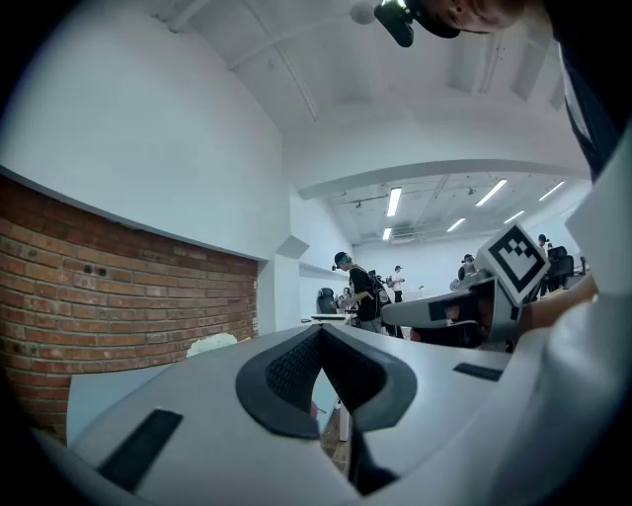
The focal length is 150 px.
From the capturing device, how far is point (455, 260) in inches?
173.06

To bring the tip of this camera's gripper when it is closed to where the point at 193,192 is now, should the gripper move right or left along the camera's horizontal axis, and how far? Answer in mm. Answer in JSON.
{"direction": "left", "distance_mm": 698}

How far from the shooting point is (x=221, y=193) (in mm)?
839

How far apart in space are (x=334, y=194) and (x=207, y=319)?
2.97m

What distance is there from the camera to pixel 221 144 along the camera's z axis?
2.687ft

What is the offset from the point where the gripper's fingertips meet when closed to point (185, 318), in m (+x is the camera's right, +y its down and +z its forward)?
(-0.757, 0.331, 0.520)

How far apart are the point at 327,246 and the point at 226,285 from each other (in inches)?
84.44

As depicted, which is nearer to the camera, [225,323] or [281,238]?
[225,323]

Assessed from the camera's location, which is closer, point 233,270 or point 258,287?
point 233,270

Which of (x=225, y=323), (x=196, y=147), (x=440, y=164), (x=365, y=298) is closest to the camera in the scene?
(x=196, y=147)

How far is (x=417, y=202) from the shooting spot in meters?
3.47

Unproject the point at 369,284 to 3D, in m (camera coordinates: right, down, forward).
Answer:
(0.579, 0.378, 1.606)

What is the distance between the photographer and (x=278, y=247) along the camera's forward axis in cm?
125.1

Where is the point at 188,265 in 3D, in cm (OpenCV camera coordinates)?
(-76.4, 8.7, 71.0)

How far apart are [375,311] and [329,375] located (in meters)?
1.72

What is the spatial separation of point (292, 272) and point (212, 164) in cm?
113.7

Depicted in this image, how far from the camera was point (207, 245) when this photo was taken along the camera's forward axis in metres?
0.75

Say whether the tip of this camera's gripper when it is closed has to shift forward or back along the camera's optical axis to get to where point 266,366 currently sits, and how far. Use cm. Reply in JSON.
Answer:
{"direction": "back", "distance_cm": 5.4}

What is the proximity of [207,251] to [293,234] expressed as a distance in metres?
0.68

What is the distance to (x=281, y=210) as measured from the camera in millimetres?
1318

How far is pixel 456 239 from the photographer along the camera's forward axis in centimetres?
454.2

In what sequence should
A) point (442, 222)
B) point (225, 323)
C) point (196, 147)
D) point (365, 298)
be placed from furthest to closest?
point (442, 222) → point (365, 298) → point (225, 323) → point (196, 147)

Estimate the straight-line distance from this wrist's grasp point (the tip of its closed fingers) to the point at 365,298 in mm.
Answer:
1685

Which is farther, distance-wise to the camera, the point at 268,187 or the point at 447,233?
the point at 447,233

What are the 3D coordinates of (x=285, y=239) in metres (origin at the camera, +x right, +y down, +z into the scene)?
(-0.274, -0.093, 1.236)

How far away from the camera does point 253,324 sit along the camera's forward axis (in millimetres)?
1115

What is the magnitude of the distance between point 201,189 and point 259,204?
20.61 inches
